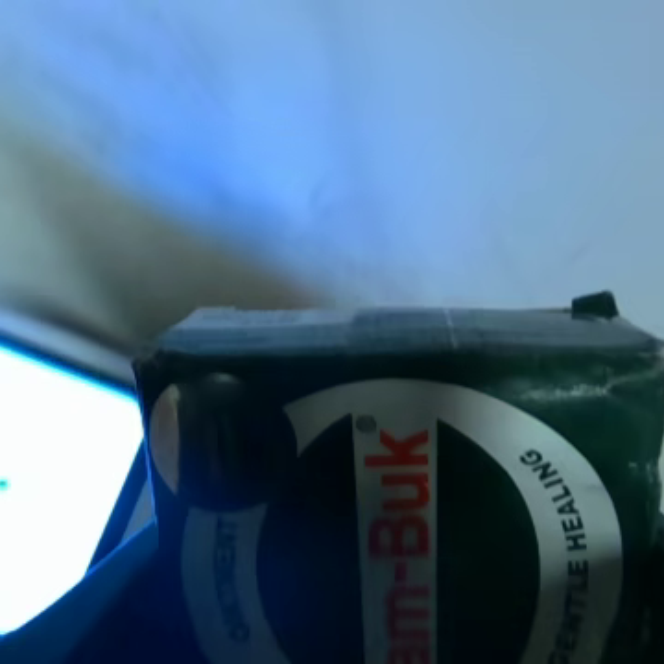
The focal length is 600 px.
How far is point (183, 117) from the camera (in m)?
0.177
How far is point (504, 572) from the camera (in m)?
0.068
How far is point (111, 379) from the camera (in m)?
0.204
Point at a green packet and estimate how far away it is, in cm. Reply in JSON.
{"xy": [404, 452], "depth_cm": 6.6}
